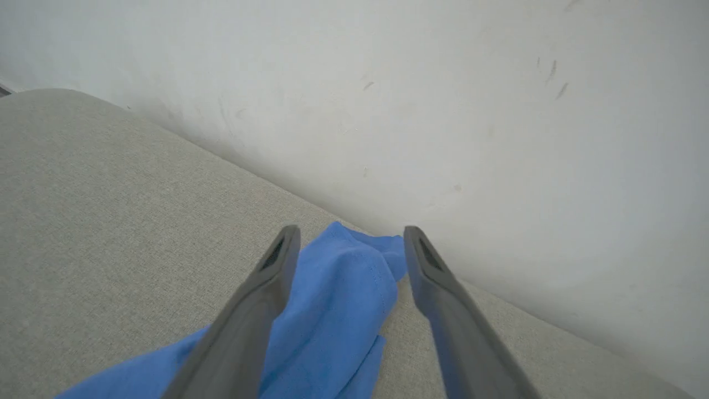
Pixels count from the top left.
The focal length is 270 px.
(1) Distance, pixel (579, 166) to the white wall at (443, 83) in millimetres?
Solution: 157 mm.
(2) Estimate how far from the lens the white wall at (443, 83) is. Give it in millimetres.
Solution: 267 mm.
(3) Along the viewing direction, how far away is the blue cloth at (333, 310) in millimetres?
Solution: 236 mm.
